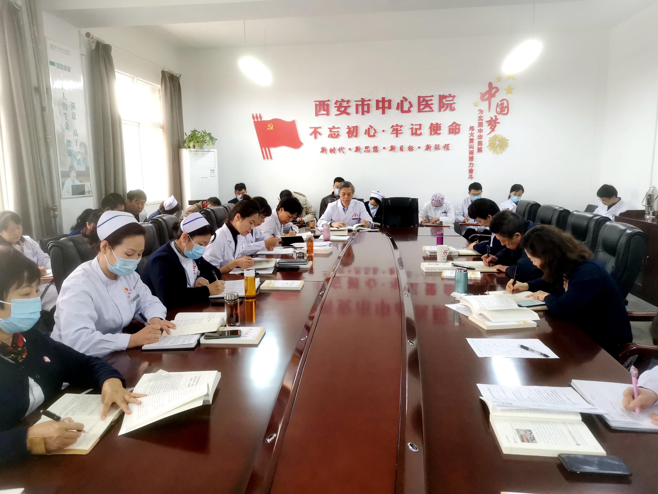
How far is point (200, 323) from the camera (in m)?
2.281
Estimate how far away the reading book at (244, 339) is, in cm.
220.0
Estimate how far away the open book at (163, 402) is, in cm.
160.6
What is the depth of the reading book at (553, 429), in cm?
142.1
